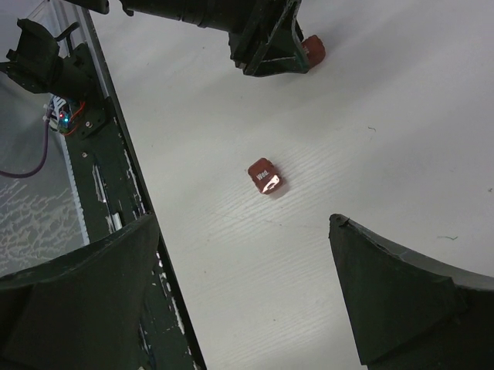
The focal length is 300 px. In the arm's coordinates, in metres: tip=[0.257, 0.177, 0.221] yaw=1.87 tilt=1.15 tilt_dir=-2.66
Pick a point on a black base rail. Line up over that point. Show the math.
Black base rail: pixel (108, 177)
Spot straight below the gripper: (315, 240)
Gap right in the picture: about -0.323 m
Gap up in the picture: about 0.105 m
Picture right, in the arm's axes = (cos(yaw), sin(yaw)) = (cos(1.87), sin(1.87)) = (-0.295, 0.956)
Picture up, in the arm's axes = (-sin(yaw), cos(yaw)) = (-0.956, -0.295)
Move = gap right * picture right + gap up * picture up = -0.323 * (-0.295, 0.956) + 0.105 * (-0.956, -0.295) = (-0.005, -0.340) m
Goal = tip + move = (0.257, 0.177) + (-0.005, -0.340) = (0.252, -0.163) m
Length of the move = sqrt((-0.005)^2 + (-0.340)^2) = 0.340 m
Lined up to begin with (within 0.02 m)? 0.340 >= 0.02, so no
